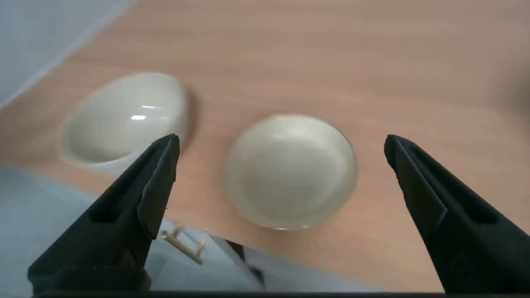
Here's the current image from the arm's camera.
(1) Which is nearer to the camera, would you say: the dish seen at 290,170 or the bowl seen at 124,117?
A: the dish
B: the bowl
Solution: A: the dish
(2) Can you estimate how wide the dish seen at 290,170 actually is?
A: 1345 mm
B: 141 mm
C: 634 mm
D: 299 mm
Solution: B: 141 mm
